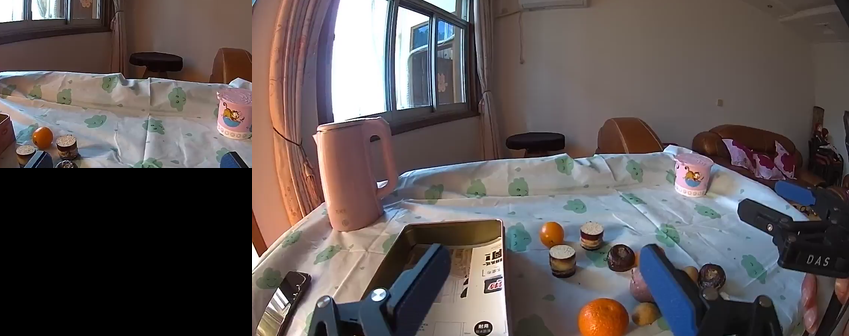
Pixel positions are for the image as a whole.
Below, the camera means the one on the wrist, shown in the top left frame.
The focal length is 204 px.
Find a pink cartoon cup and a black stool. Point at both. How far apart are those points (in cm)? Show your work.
Pink cartoon cup: at (240, 113), depth ~ 35.6 cm
Black stool: at (156, 61), depth ~ 212.5 cm
Offset across the image ~ 37.9 cm
Depth offset = 212.5 - 35.6 = 176.9 cm
Distance = sqrt(offset across the image**2 + depth offset**2) = sqrt(37.9**2 + 176.9**2) = 180.9 cm
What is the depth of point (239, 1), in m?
2.017
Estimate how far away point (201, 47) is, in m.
2.386
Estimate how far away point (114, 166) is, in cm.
29.1
